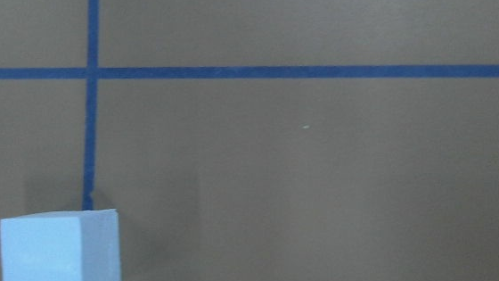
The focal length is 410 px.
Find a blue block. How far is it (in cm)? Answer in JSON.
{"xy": [60, 254], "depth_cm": 27.7}
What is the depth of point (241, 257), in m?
0.326
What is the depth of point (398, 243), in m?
0.313
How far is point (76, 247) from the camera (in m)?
0.277
